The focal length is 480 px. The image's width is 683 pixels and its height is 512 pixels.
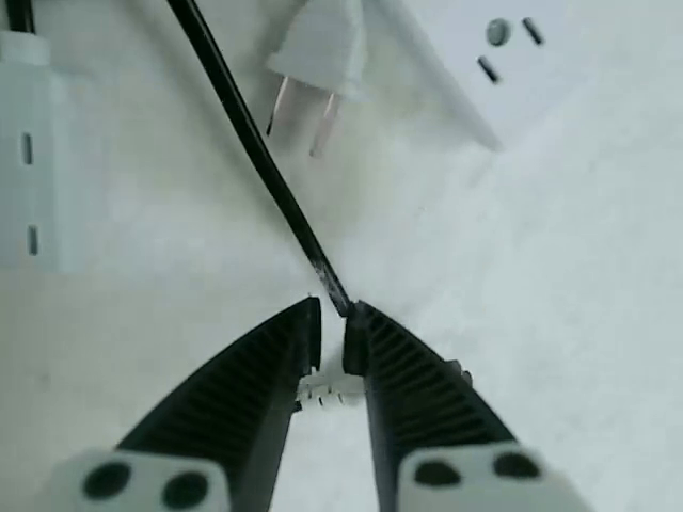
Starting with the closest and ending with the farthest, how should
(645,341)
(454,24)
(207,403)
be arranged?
(207,403) → (454,24) → (645,341)

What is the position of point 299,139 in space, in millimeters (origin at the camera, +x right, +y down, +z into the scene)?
(-10, -30, 134)

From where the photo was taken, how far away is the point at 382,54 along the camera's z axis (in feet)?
0.420

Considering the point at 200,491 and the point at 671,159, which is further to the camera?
the point at 671,159

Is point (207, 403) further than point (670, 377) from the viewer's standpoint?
No

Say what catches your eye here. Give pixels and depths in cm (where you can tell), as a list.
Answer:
- side socket (33,159): 11.7 cm
- loose cord (250,140)

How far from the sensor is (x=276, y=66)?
0.406 ft

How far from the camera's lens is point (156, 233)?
0.142m

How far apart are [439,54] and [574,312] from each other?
0.307ft

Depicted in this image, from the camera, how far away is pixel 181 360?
0.156m

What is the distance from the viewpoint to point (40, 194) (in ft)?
0.390

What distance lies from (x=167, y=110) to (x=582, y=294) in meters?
0.136

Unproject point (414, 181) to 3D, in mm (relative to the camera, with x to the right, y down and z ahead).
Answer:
(23, -19, 140)

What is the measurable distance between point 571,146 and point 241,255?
0.330 ft

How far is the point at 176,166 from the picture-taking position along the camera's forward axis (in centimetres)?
13.6

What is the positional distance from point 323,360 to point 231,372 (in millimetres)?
60

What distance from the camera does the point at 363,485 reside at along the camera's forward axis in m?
0.175

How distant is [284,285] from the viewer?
14.9cm
